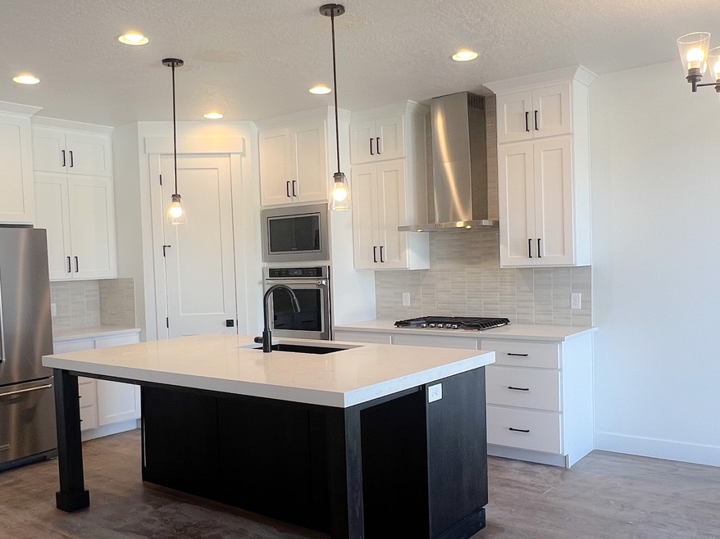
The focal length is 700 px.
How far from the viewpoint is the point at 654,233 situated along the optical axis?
470cm

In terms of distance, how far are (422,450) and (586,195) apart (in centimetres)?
254

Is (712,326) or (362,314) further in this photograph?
(362,314)

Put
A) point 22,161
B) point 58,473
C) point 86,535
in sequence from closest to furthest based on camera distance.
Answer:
point 86,535, point 58,473, point 22,161

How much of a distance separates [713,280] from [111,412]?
4.71 m

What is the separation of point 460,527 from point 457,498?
154 millimetres

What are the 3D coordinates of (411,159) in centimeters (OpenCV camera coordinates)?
(40, -85, 546)

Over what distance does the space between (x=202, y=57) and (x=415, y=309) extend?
2691mm

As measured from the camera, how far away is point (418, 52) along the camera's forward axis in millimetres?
4158

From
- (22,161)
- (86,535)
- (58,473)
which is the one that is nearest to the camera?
(86,535)

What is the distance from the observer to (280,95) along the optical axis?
510cm

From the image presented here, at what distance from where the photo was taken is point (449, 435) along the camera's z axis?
3.28 m

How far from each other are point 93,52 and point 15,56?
1.48ft

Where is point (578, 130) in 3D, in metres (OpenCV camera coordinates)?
(1.48, -0.93, 4.76)

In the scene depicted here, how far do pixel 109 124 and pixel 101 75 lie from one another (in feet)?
5.18

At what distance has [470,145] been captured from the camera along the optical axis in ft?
16.9

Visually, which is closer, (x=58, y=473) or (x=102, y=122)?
(x=58, y=473)

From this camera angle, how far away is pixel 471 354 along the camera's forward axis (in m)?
3.30

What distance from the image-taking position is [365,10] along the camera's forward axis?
3419 millimetres

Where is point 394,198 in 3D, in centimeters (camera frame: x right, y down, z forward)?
(27, -55, 552)

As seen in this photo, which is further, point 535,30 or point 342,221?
point 342,221

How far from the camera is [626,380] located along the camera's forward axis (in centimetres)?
484

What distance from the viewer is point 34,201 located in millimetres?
5391
